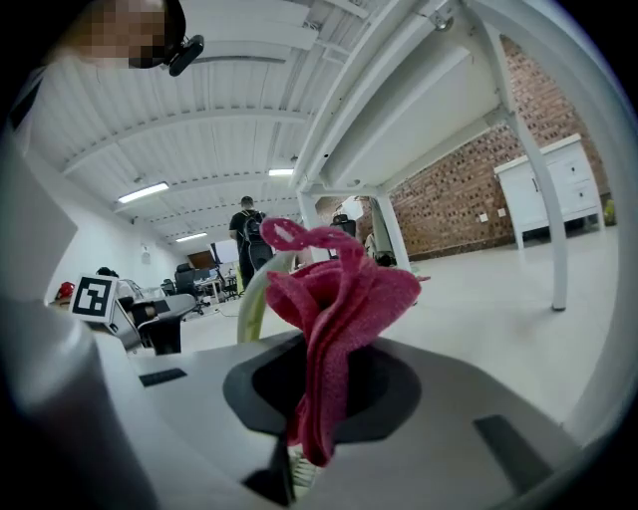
Can you see whether the spot at (425, 133) or the spot at (261, 183) is farther from the camera? Format: JSON
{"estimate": "spot at (261, 183)"}
In three-dimensional space, how far apart are the spot at (227, 131) and the spot at (261, 183) in cm? Round it. Format: JSON
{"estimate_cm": 188}
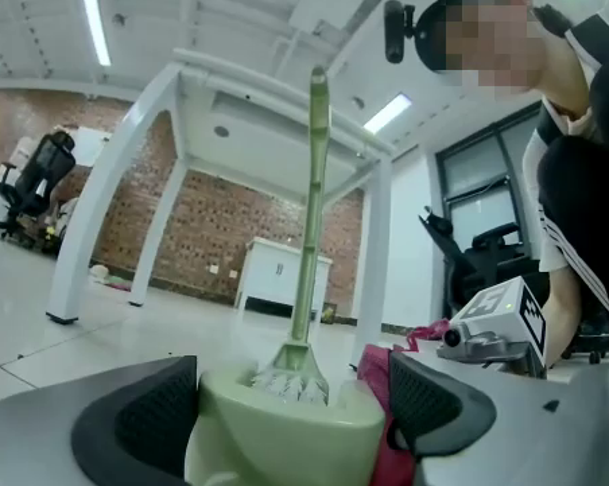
Can you see whether the spot at (272, 238) or the spot at (415, 287) is farther from the camera? Format: JSON
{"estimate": "spot at (272, 238)"}
In three-dimensional space, how far apart are the spot at (271, 206) and the spot at (415, 287) in cm? Round it. Format: JSON
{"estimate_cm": 219}
